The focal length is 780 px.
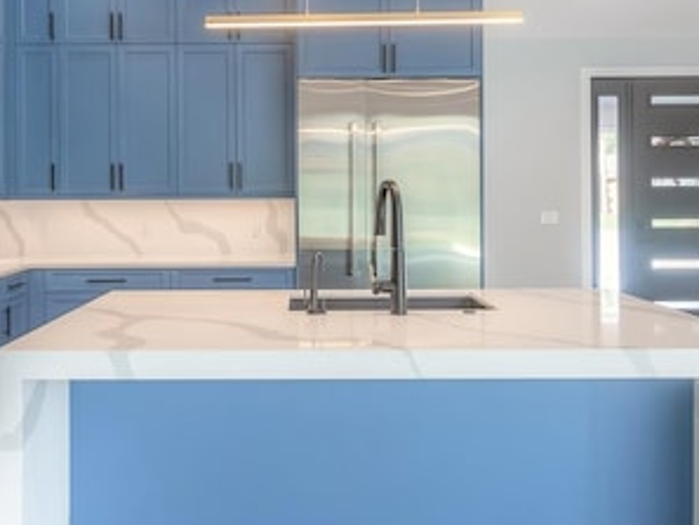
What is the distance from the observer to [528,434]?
2.39 metres

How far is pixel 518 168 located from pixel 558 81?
823 millimetres

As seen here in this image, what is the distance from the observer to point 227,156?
4.99 metres

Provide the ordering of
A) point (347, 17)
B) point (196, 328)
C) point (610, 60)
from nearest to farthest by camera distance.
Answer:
point (196, 328), point (347, 17), point (610, 60)

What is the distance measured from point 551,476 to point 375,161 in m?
2.61

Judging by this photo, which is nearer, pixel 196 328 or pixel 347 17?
pixel 196 328

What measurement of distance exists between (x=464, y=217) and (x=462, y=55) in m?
0.99

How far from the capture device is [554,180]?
676cm

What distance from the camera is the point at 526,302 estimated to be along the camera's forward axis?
2.69 m

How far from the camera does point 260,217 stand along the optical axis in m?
5.42

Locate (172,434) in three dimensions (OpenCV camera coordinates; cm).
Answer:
(-52, 50, 230)

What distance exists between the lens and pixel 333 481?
7.72 feet

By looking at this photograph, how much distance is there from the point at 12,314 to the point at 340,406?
2869 millimetres

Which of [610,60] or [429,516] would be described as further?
[610,60]

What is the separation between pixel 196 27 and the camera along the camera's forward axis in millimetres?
4872

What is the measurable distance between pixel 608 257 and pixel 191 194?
3.82m

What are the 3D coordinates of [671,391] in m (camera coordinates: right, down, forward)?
(0.94, 0.37, 2.40)

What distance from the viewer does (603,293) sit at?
289 cm

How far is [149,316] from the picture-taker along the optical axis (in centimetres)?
231

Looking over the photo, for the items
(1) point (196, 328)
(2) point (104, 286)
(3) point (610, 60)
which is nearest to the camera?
(1) point (196, 328)

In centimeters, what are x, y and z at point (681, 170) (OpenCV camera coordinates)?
(287, -82, 692)

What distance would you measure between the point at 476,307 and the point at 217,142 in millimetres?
2815

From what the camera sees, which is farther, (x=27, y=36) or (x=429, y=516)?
(x=27, y=36)
